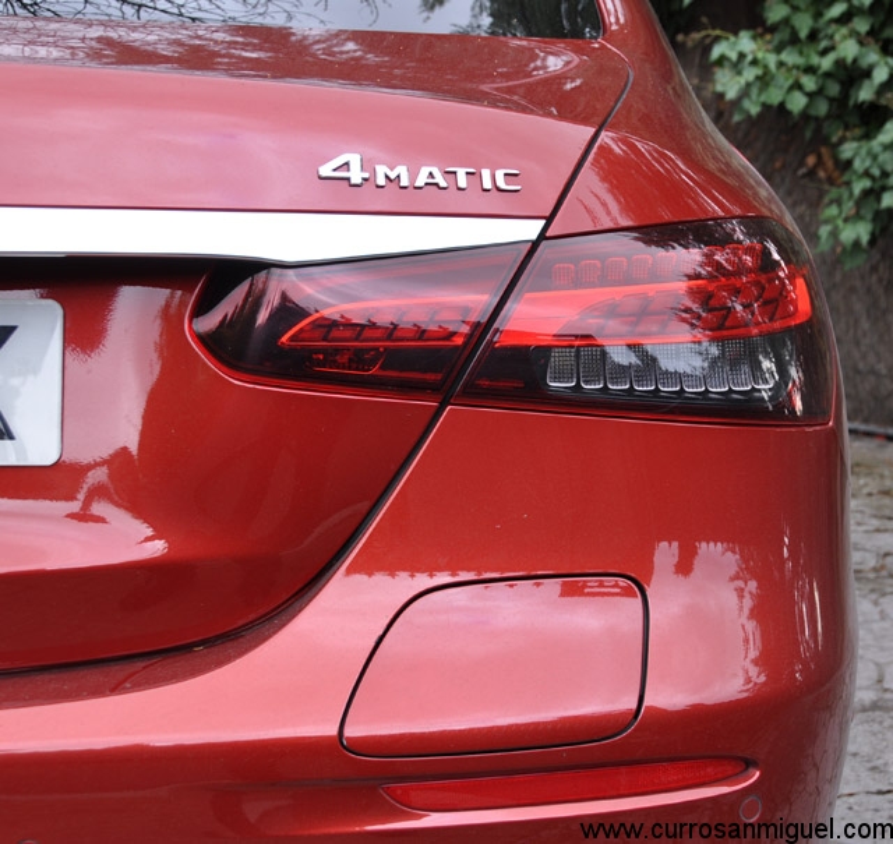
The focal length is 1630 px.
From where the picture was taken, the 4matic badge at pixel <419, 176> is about 111.9cm away.
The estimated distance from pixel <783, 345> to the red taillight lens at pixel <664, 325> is 9.5cm.
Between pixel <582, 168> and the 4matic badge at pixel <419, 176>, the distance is 12.0cm.
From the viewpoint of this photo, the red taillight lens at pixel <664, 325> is 114.8cm away.
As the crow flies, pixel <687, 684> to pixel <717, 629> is 4.5cm.
